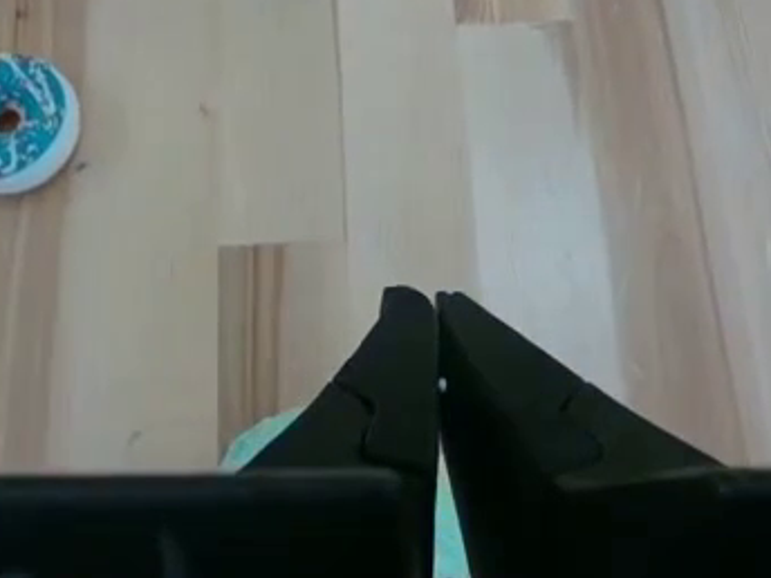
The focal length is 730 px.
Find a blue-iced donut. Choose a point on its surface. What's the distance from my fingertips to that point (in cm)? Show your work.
Where the fingertips would meet: pixel (433, 319), depth ≈ 10.9 cm
Blue-iced donut: pixel (5, 113), depth ≈ 24.5 cm
Ahead = object depth - fingertip depth = 24.5 - 10.9 = 13.6 cm
Right of the fingertips ≈ -13.1 cm
Down from the fingertips ≈ -4.6 cm
Total distance = √(ahead² + right² + down²) = √(13.6² + (-13.1)² + (-4.6)²) = 19.4 cm
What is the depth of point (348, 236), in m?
0.247
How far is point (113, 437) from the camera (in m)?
0.229
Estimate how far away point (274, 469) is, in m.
0.058
